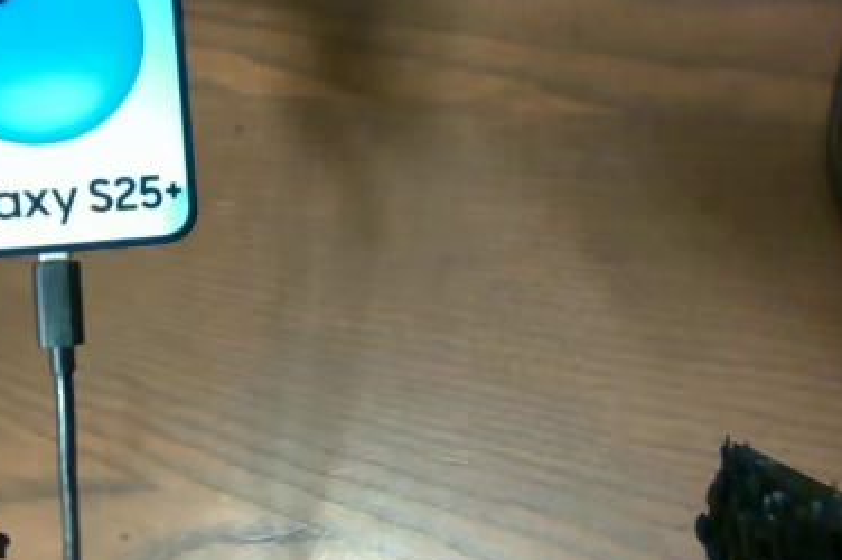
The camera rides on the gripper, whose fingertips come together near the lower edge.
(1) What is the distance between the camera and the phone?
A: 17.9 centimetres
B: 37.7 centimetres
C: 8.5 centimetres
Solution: A: 17.9 centimetres
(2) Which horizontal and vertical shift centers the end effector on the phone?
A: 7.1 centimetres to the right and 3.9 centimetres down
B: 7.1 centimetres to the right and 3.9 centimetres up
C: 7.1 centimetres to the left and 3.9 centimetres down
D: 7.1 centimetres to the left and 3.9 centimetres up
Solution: D: 7.1 centimetres to the left and 3.9 centimetres up
